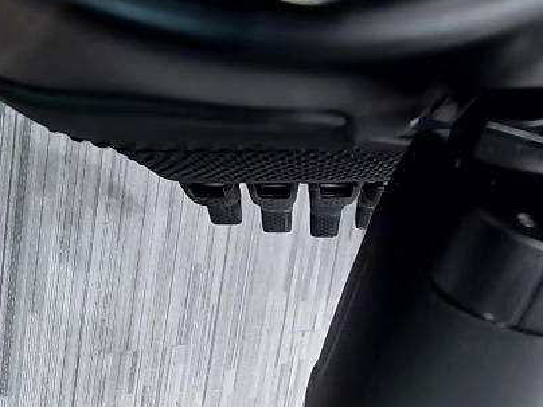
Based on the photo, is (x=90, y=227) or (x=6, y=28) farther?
(x=90, y=227)

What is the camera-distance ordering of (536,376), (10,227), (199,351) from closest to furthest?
(536,376) < (10,227) < (199,351)

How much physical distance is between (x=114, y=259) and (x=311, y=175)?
0.722 m

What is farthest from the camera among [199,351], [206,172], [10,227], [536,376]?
[199,351]

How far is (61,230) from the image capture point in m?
0.676

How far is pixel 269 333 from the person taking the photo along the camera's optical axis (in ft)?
3.817

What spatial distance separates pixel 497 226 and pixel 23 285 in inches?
28.61

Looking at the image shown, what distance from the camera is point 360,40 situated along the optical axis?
48mm

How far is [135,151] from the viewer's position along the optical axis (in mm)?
87

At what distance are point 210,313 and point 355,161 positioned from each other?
93.0 cm

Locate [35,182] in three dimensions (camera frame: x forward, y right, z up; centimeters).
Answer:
(64.2, -34.4, 2.7)

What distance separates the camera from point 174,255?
0.860 m

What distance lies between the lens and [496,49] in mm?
46

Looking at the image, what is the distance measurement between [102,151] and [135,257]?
7.86 inches

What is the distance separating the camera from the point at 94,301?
73.2 cm

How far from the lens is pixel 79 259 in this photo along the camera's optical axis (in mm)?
703

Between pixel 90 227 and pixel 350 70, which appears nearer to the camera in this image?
pixel 350 70

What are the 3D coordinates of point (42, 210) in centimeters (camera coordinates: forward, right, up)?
(65.1, -34.3, -1.5)

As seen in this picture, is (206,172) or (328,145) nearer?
(328,145)

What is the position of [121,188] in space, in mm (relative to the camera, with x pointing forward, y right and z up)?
(752, -261, 21)

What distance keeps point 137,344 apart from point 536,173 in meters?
0.869

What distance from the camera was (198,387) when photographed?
962 mm

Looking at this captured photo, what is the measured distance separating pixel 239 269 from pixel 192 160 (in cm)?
94.6
